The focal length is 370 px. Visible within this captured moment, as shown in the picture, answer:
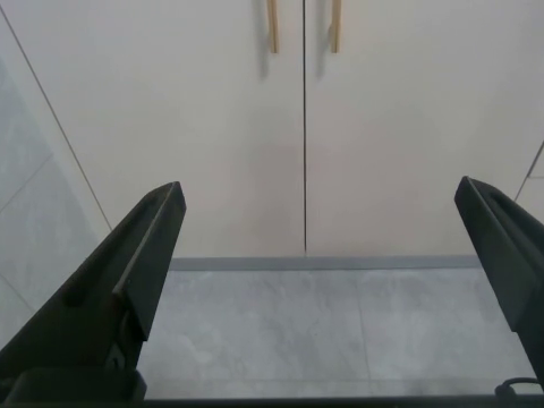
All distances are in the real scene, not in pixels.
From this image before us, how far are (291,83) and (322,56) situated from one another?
0.061 meters

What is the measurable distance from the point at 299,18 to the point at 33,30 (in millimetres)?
367

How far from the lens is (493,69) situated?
0.532 m

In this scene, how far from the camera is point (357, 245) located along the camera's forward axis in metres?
0.817

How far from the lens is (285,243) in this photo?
81.8cm

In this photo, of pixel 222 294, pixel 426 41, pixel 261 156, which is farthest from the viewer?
pixel 222 294

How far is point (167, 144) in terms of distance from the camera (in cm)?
64.8

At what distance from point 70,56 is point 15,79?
0.102 m

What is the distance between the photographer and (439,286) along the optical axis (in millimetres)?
882

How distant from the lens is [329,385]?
0.745 metres

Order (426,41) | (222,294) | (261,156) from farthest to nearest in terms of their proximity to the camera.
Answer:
(222,294) → (261,156) → (426,41)

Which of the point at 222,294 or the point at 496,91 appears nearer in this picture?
the point at 496,91

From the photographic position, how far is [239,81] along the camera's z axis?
1.863 ft

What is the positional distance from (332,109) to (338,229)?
28.6 cm

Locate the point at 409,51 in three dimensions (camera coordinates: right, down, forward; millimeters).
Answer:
(201, -222, 524)

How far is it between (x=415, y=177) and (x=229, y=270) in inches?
20.29

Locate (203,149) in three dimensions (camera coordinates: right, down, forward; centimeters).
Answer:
(-11.7, -9.6, 65.2)

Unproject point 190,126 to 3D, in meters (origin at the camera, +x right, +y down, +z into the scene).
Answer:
(-0.133, -0.129, 0.623)

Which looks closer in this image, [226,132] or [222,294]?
[226,132]

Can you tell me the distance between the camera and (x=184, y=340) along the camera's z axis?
839 millimetres

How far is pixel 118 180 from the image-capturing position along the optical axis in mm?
701

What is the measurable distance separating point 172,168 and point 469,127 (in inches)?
20.56
